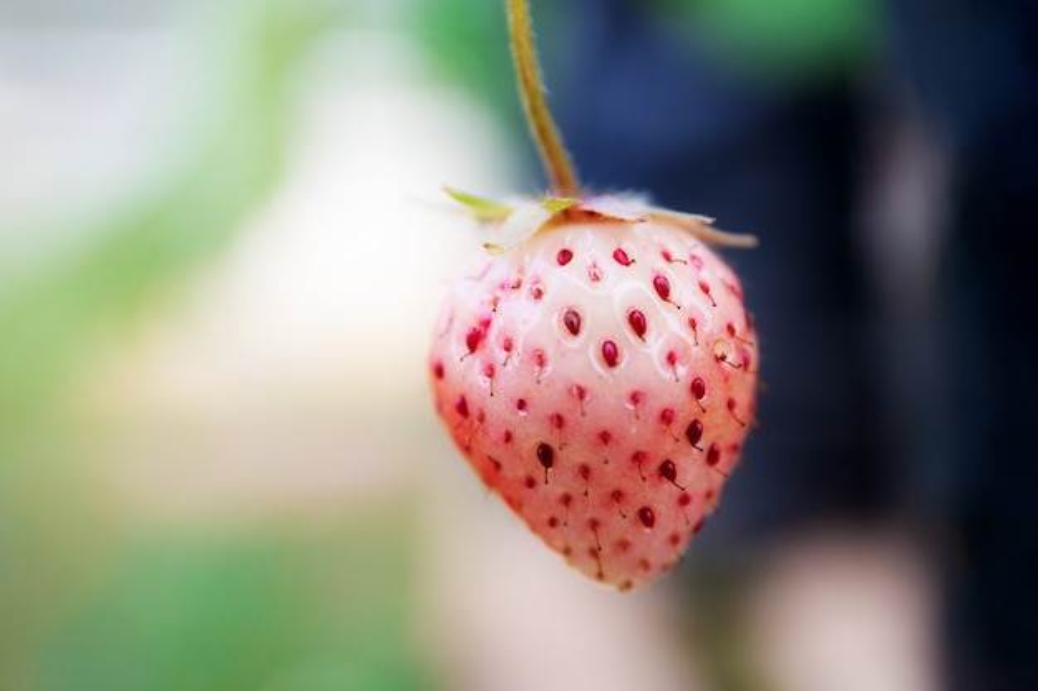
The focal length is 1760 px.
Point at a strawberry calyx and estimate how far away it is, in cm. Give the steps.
Position in the image: (591, 207)
Endpoints: (445, 191), (756, 241)
Size in the image = √((756 - 445)² + (241 - 191)²) = 315 px
Actual size ≈ 2.0 cm
Distance from the camera = focal length · actual size / size in the image = 1760 · 2.0 / 315 = 11.2 cm
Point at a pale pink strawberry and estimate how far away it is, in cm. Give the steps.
Position in the image: (599, 376)
Endpoints: (566, 201), (639, 585)
Size in the image = √((639 - 566)² + (585 - 201)²) = 391 px
Actual size ≈ 2.5 cm
Distance from the camera = focal length · actual size / size in the image = 1760 · 2.5 / 391 = 11.3 cm
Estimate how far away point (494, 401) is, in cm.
11.0
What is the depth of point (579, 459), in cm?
10.8
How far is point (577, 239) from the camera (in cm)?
11.2
